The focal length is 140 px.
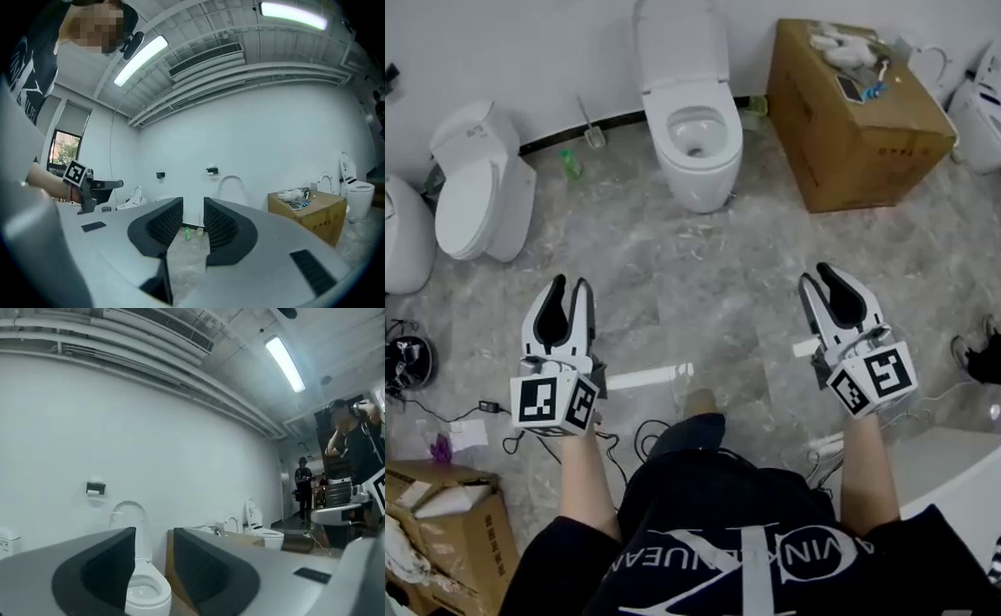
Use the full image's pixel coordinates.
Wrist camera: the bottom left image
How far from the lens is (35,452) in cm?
77.1

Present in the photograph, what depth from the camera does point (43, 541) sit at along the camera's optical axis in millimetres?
684

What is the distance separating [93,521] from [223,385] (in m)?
2.328

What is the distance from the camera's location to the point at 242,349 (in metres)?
1.671

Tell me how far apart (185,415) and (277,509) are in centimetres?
345.6

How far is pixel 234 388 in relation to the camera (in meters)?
2.438

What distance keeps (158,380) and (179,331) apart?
717mm

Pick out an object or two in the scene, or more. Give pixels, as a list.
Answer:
- toilet bowl [148, 597]

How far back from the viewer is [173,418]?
1868 mm

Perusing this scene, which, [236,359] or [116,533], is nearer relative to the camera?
[116,533]

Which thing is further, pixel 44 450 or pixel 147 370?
pixel 147 370

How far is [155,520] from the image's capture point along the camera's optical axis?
1428mm

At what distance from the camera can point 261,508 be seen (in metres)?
3.006

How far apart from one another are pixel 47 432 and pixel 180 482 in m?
1.559

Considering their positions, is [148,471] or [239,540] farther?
[148,471]

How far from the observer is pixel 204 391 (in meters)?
1.972

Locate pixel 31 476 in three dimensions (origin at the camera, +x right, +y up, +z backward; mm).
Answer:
(-1347, -134, -717)

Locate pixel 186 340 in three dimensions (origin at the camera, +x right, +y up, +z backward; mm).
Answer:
(9, 1312, -1282)
